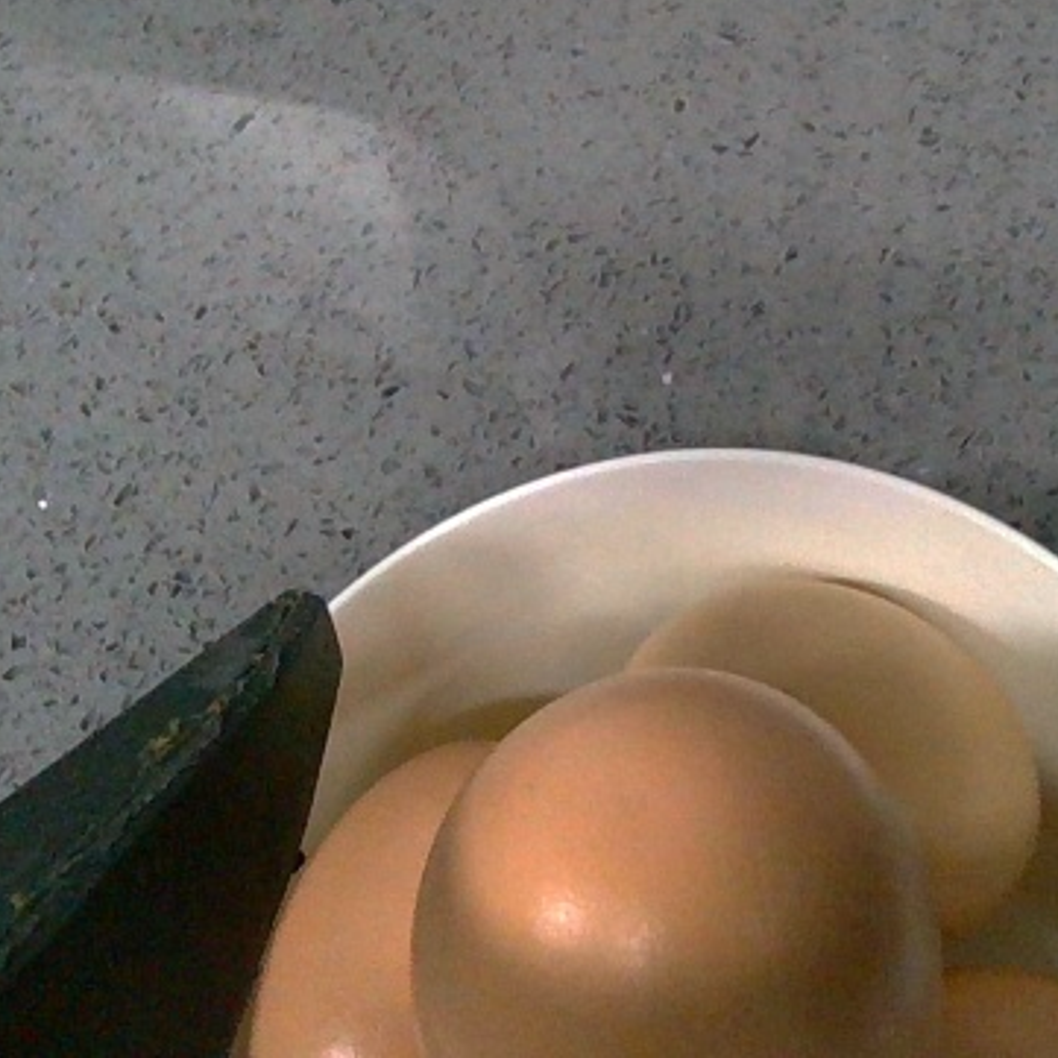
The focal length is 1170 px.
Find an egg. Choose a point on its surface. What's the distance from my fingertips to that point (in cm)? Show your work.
Where the fingertips would meet: at (788, 631), depth ≈ 10.0 cm
Egg: at (678, 874), depth ≈ 7.8 cm
Ahead = object depth - fingertip depth = 7.8 - 10.0 = -2.2 cm
Right of the fingertips ≈ -0.9 cm
Down from the fingertips ≈ 1.2 cm
Total distance = √(ahead² + right² + down²) = √((-2.2)² + (-0.9)² + 1.2²) = 2.7 cm
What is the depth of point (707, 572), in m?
0.141
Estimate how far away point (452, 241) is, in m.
0.226
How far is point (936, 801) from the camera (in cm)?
12.1
